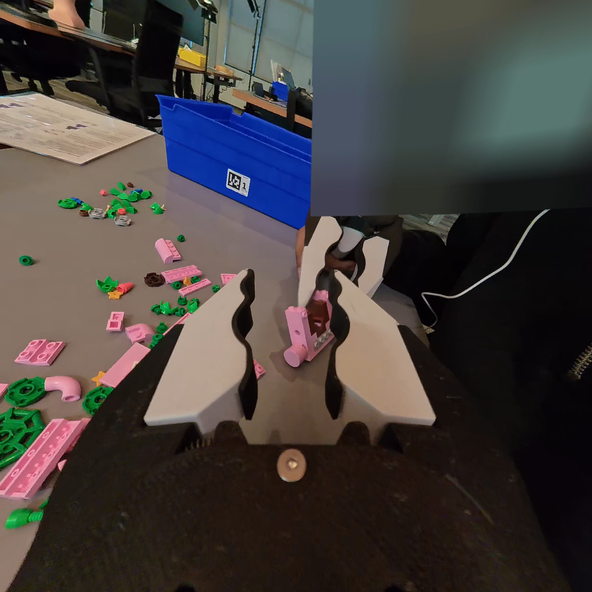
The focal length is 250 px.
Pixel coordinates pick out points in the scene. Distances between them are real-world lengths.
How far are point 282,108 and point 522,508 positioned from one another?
176.6 centimetres

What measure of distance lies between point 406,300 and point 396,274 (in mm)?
41

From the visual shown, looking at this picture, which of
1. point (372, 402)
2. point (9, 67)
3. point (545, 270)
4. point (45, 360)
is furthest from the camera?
point (9, 67)

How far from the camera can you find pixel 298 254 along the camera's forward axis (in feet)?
0.907

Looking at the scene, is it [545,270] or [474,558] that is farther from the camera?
[545,270]

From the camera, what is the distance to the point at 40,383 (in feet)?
0.467

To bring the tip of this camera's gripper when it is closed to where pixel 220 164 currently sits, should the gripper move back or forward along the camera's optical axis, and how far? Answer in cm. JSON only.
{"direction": "forward", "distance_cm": 24.0}

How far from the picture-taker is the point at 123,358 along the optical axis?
0.165 meters

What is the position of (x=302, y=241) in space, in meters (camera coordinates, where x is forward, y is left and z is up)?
(0.274, -0.007, 0.060)

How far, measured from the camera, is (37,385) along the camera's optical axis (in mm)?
142

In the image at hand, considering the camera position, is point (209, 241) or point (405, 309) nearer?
point (209, 241)

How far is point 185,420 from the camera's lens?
2.44 inches

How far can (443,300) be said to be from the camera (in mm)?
331

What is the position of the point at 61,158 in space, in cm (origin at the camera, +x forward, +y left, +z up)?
(34.1, 32.2, 19.0)

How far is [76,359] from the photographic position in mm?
162

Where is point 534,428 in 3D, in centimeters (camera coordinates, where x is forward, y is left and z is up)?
(17.2, -16.6, -9.2)

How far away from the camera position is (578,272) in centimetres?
17.8

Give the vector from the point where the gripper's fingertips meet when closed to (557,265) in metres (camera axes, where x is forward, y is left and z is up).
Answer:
(0.039, -0.201, 0.009)

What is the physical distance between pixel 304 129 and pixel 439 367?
68.40 inches

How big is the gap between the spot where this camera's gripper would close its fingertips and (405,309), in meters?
0.241

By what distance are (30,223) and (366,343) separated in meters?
0.328

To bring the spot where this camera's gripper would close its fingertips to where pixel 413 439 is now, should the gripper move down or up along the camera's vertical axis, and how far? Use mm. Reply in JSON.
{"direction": "down", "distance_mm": 48}

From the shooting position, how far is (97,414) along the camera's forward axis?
6.3 centimetres

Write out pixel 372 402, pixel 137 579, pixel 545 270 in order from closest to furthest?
1. pixel 137 579
2. pixel 372 402
3. pixel 545 270

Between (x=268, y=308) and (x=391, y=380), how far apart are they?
191mm

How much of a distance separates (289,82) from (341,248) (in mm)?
2181

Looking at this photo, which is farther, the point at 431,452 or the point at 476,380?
the point at 476,380
